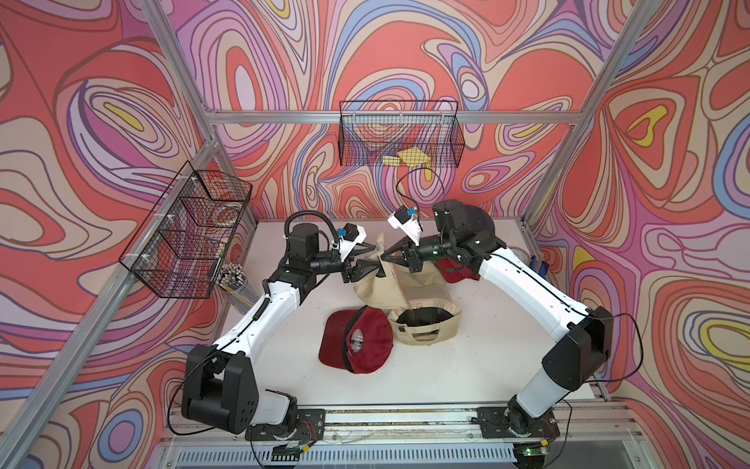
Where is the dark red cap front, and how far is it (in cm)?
(360, 340), 89.0 cm
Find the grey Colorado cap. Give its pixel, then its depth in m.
(466, 219), 0.607 m
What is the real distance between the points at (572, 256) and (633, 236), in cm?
25.0
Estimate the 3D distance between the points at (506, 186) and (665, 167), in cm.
51.0
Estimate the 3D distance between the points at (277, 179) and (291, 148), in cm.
15.9
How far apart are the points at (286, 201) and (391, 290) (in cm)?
70.1
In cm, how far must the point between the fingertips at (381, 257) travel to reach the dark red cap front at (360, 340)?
32.1
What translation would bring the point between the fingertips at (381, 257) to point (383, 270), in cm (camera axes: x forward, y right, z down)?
0.7, 0.5, 3.3
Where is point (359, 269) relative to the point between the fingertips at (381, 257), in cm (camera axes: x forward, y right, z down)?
-4.5, -5.2, 2.5
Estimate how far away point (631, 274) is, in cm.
74.8
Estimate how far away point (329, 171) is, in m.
1.095
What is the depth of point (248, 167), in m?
1.068
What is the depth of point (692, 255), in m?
0.611
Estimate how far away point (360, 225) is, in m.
0.666
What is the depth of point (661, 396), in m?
0.679
